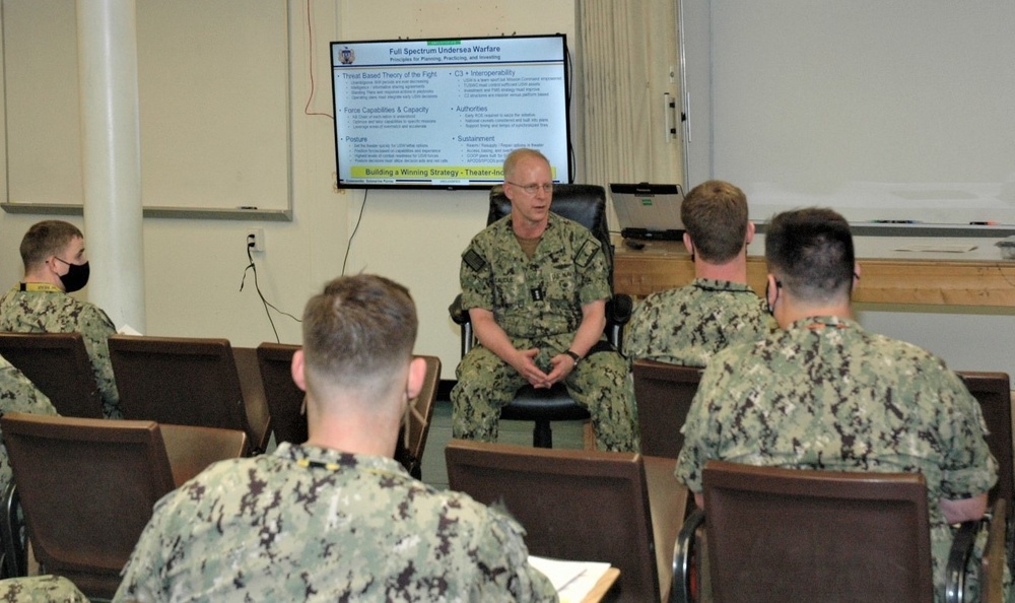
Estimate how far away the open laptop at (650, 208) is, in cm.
514.5
